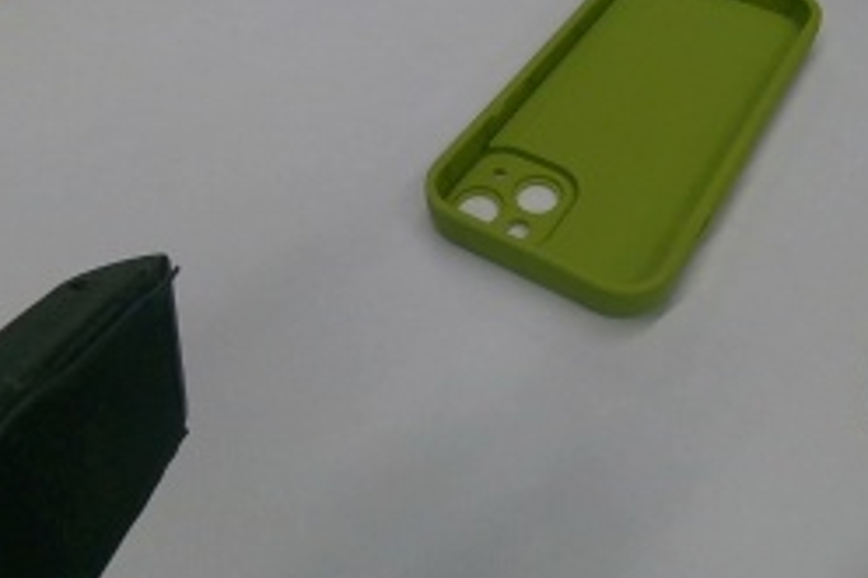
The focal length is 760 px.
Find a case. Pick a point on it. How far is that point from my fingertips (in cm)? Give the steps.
Where the fingertips would meet: at (513, 288), depth ~ 11.4 cm
Case: at (628, 148), depth ~ 24.0 cm
Forward = object depth - fingertip depth = 24.0 - 11.4 = 12.6 cm
Right of the fingertips ~ 4.7 cm
Down from the fingertips ~ -3.5 cm
Total distance = sqrt(forward**2 + right**2 + down**2) = sqrt(12.6**2 + 4.7**2 + (-3.5)**2) = 13.9 cm
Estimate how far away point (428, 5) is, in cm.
29.7
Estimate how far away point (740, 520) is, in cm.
16.8
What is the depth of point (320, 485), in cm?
17.9
